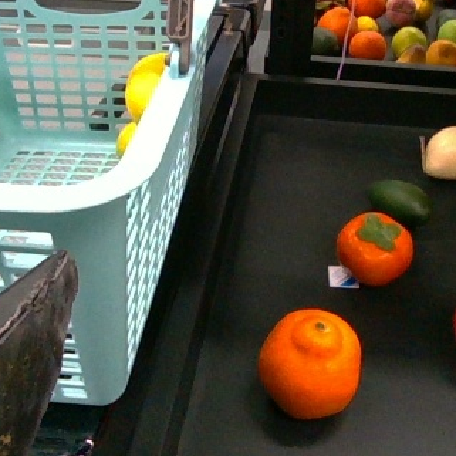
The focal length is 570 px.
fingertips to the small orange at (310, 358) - 40.9 cm
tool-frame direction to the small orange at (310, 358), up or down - down
